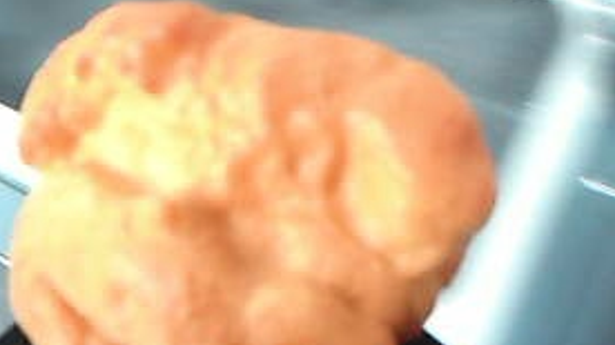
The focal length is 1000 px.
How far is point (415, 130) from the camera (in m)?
0.100
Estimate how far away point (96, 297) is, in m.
0.098
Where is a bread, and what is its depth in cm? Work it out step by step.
Pixel: (252, 210)
Edge pixels: (16, 314), (426, 314)
Span in the image = 426 - 16 = 410 px
True span ≈ 4.3 cm
Distance = focal length · true span / span in the image = 1000 · 4.3 / 410 = 10.5 cm
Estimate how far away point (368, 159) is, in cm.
9.8
